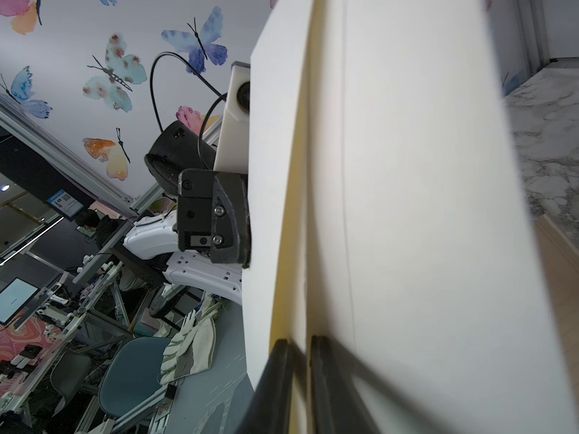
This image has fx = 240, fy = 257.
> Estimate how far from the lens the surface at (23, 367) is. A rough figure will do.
Approximately 235 centimeters.
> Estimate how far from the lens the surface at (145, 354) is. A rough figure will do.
Approximately 122 centimeters.
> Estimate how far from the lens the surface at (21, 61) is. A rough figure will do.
Approximately 51 centimeters.
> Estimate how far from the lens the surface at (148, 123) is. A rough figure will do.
Approximately 60 centimeters.
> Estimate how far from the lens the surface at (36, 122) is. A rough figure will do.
Approximately 56 centimeters.
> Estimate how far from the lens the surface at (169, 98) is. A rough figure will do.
Approximately 59 centimeters.
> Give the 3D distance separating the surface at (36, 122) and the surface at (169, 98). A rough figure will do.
Roughly 29 centimeters in a straight line.
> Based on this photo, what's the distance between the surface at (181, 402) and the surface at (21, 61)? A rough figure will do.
They're about 81 centimeters apart.
